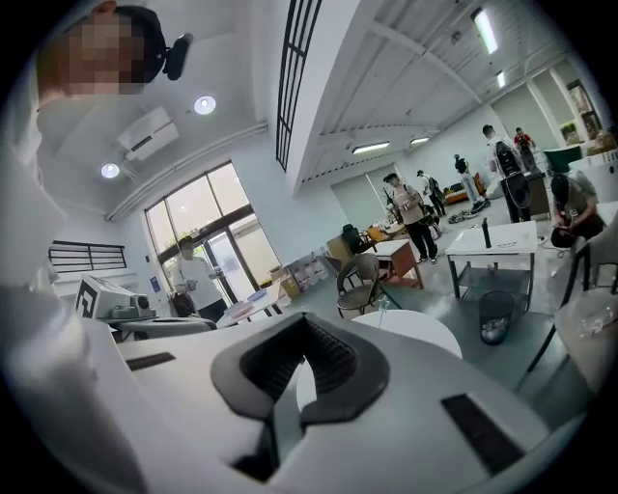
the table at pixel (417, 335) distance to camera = 35.8 cm
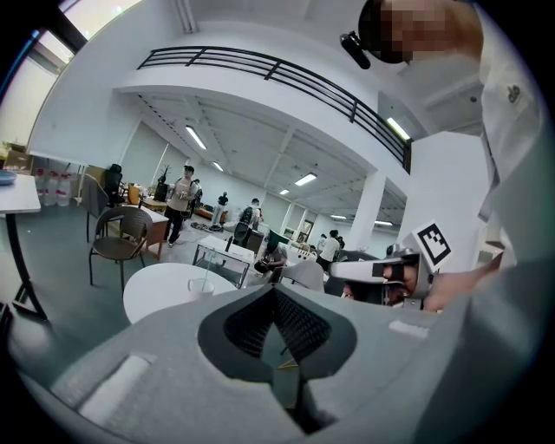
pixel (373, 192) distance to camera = 171.2 cm
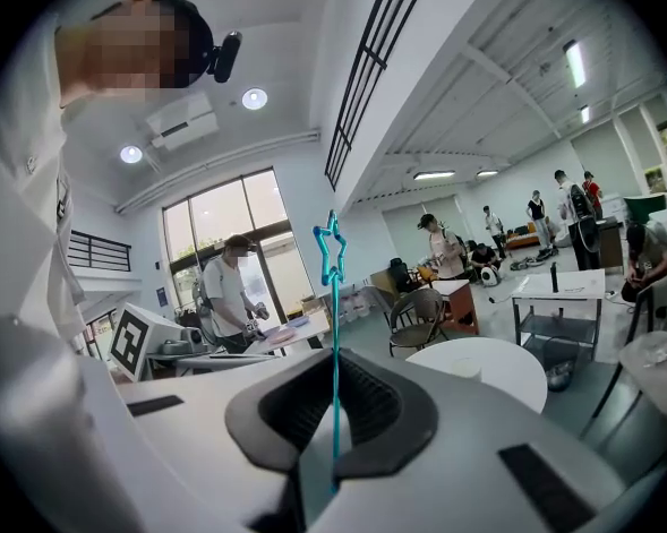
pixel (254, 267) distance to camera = 412.5 cm
